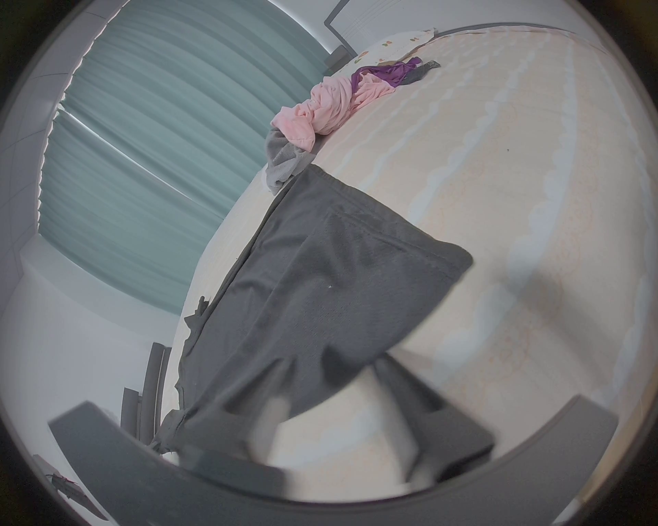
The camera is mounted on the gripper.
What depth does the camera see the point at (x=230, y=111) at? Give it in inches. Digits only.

38.5

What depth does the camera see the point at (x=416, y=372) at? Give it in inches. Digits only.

2.9

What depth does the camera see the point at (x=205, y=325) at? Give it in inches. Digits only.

13.0

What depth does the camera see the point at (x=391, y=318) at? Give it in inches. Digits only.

3.6

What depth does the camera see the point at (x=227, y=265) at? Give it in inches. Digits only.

16.1

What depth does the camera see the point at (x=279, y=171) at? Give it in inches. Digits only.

14.0

